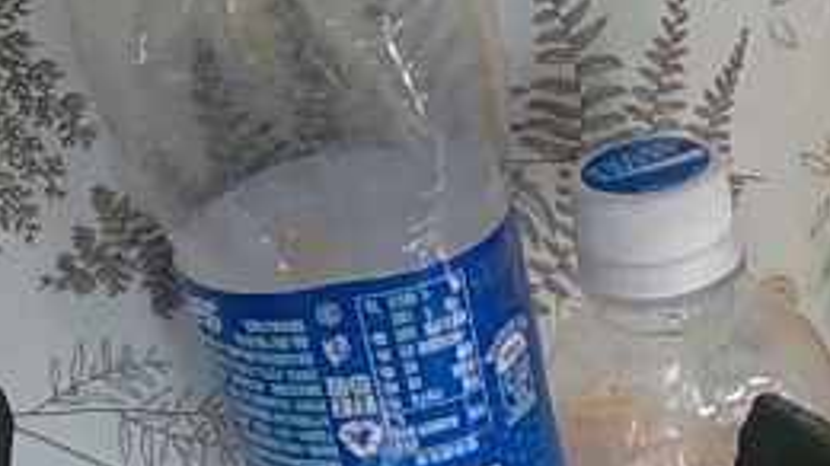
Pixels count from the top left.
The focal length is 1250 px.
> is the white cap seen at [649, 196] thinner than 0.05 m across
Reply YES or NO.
YES.
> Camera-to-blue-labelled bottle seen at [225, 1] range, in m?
0.212
